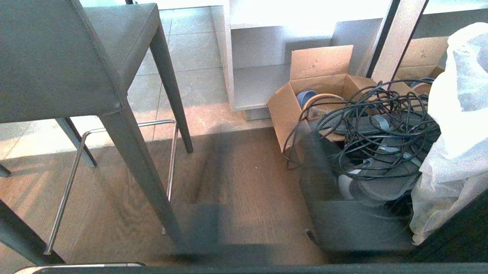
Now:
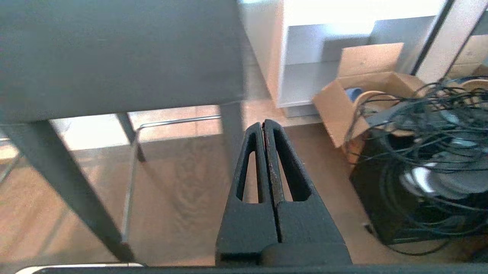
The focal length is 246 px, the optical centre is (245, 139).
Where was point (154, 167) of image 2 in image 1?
[105, 173]
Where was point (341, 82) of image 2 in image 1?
[293, 84]
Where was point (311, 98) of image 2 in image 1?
[266, 101]
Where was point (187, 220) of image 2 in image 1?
[129, 227]
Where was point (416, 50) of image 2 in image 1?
[369, 53]
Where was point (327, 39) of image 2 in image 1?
[288, 41]
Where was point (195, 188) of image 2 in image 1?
[142, 194]
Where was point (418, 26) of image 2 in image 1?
[370, 28]
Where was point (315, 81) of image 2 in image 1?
[277, 83]
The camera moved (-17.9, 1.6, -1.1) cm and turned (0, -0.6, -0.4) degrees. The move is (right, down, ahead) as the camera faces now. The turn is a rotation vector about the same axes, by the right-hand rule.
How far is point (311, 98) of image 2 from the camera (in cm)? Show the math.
Match in image 1: (266, 101)
Lens distortion: small
With the camera's turn undone = (266, 101) rotated by (0, 0.6, 0.4) degrees = (269, 101)
Shift in x = 269 - 311 = -42 px
Pixels from centre = 269 - 245 = 24 px
Depth = (focal length * move right - pixels from centre * move ahead) / shift = (246 * (-17.9) - 24 * (-1.1)) / (-42) = (-4403.4 - (-26.4)) / (-42) = -4377 / (-42) = 104.2 cm
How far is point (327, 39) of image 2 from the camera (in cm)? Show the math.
Match in image 1: (288, 41)
Lens distortion: small
With the camera's turn undone = (288, 41) rotated by (0, 0.6, 0.4) degrees = (291, 41)
Shift in x = 291 - 327 = -36 px
Pixels from centre = 291 - 245 = 46 px
Depth = (focal length * move right - pixels from centre * move ahead) / shift = (246 * (-17.9) - 46 * (-1.1)) / (-36) = (-4403.4 - (-50.6)) / (-36) = -4352.8 / (-36) = 120.9 cm
